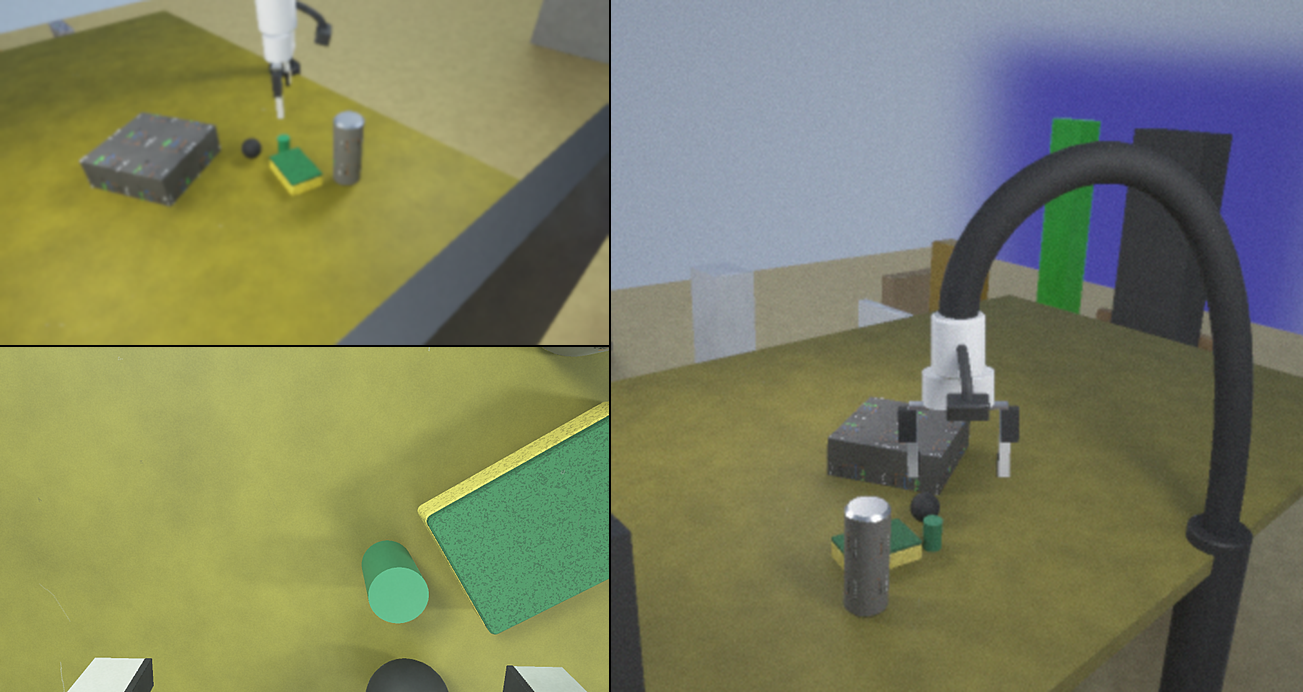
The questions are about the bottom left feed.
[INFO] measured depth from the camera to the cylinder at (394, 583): 19.7 centimetres.
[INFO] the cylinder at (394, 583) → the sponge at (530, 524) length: 6.6 centimetres.
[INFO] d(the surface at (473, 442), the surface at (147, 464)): 16.3 centimetres.
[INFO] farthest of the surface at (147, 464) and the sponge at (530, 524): The surface at (147, 464).
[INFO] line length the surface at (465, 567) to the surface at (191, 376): 15.8 centimetres.
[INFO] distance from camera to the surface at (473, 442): 22.1 centimetres.
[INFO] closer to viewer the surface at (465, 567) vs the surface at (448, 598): The surface at (465, 567).
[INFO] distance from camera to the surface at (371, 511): 23.2 centimetres.
